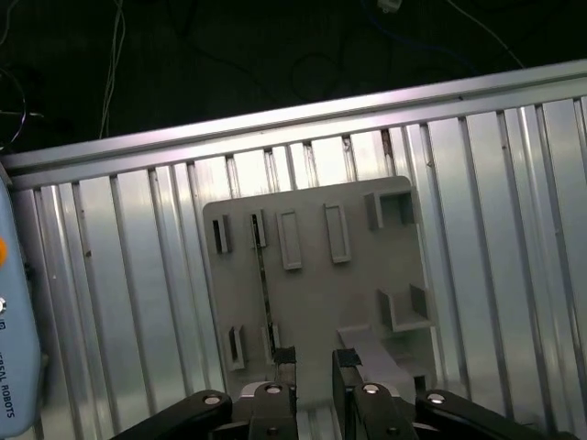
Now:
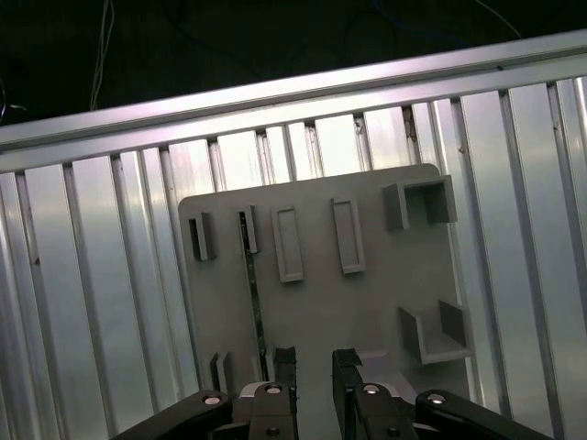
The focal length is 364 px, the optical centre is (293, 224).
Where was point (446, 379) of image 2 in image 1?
[415, 346]
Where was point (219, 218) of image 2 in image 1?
[235, 219]
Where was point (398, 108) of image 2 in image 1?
[377, 131]
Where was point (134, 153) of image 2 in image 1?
[166, 167]
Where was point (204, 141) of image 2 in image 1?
[222, 157]
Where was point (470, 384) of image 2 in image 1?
[435, 350]
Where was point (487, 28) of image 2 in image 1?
[475, 39]
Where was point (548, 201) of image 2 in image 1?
[498, 205]
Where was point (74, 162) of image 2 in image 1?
[119, 175]
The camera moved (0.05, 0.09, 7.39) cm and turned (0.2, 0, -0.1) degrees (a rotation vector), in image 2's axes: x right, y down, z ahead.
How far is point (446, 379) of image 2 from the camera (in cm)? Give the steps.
Same point in image 1: (415, 346)
Lens distortion: small
With the camera's turn undone = (415, 346) rotated by (-0.2, 0, 0.1) degrees = (415, 348)
Parallax in x = 415 - 446 = -31 px
Pixels from centre = 415 - 293 = 122 px
Depth = (focal length * move right - pixels from centre * move ahead) / parallax = (364 * 0.05 - 122 * 7.39) / (-31) = (18.2 - 901.58) / (-31) = -883.38 / (-31) = 28.5 cm
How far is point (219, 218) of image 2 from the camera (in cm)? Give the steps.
Same point in image 1: (235, 219)
Lens distortion: small
With the camera's turn undone = (235, 219) rotated by (-0.2, 0, 0.1) degrees = (235, 220)
Parallax in x = 235 - 219 = 16 px
Pixels from centre = 235 - 293 = -58 px
Depth = (focal length * move right - pixels from centre * move ahead) / parallax = (364 * 0.05 - (-58) * 7.39) / 16 = (18.2 - (-428.62)) / 16 = 446.82 / 16 = 27.9 cm
